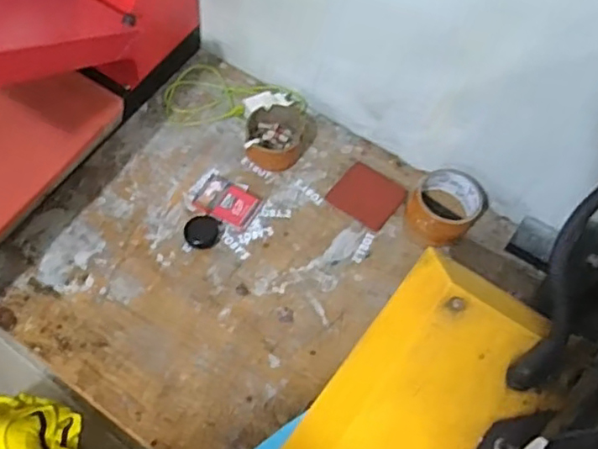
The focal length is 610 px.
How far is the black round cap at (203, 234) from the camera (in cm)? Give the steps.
Edge pixels: (183, 231), (222, 231)
Actual size ≈ 5.4 cm
Size in the image = 222 − 183 = 39 px
Distance from the camera = focal length × actual size ÷ size in the image = 610 × 5.4 ÷ 39 = 84.5 cm
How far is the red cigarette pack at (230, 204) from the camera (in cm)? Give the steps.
Edge pixels: (195, 185), (254, 217)
Actual size ≈ 9.3 cm
Size in the image = √((254 − 195)² + (217 − 185)²) = 67 px
Distance from the camera = focal length × actual size ÷ size in the image = 610 × 9.3 ÷ 67 = 84.7 cm
